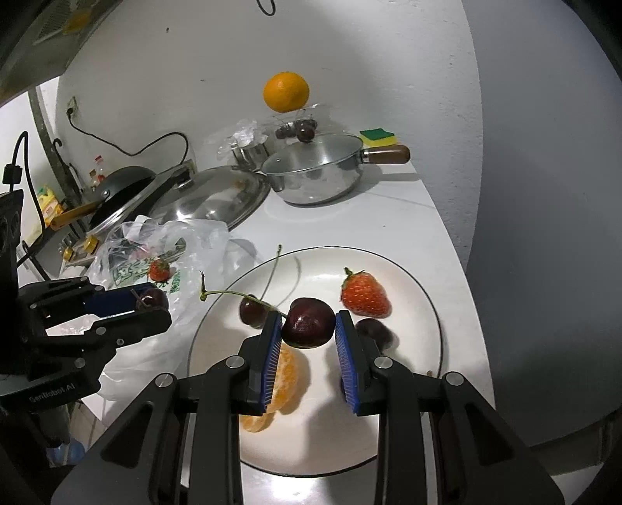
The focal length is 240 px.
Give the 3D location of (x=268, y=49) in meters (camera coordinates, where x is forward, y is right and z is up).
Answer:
(0.436, -0.098, 0.517)

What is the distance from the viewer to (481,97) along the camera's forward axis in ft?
0.866

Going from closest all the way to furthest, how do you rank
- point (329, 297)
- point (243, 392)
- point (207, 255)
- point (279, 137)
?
1. point (243, 392)
2. point (329, 297)
3. point (207, 255)
4. point (279, 137)

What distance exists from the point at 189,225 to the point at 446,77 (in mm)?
652

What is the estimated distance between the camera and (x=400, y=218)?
0.922ft

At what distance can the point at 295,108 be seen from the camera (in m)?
0.423

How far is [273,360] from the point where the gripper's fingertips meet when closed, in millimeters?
43

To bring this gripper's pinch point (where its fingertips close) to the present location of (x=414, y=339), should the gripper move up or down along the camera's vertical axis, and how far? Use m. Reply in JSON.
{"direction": "down", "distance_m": 0.023}

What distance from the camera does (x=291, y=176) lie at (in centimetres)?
31.4

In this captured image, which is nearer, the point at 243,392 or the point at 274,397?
the point at 243,392

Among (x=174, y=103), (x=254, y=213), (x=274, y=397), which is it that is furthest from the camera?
(x=174, y=103)

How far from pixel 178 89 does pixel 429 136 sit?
2.429 ft

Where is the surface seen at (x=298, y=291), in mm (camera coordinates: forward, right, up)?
(221, -8, -35)

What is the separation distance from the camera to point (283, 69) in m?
0.472

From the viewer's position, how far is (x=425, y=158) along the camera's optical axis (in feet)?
1.847

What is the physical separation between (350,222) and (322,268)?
0.104 meters

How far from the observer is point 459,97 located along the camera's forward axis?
42.3 cm

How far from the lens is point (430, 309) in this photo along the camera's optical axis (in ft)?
0.466

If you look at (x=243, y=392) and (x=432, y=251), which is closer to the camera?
(x=243, y=392)

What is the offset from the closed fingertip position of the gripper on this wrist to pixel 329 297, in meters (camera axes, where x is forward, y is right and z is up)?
(0.079, 0.019, -0.002)

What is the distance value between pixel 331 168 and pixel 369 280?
186 mm

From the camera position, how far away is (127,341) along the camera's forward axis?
104mm

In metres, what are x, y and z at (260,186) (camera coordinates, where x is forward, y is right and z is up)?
(0.459, -0.094, 0.135)

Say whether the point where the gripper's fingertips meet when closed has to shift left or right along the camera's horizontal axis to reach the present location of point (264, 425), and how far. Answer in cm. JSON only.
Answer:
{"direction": "left", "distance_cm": 3.0}

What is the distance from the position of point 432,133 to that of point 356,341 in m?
0.631

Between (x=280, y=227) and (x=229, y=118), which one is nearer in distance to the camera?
(x=280, y=227)

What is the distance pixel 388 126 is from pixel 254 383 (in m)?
0.634
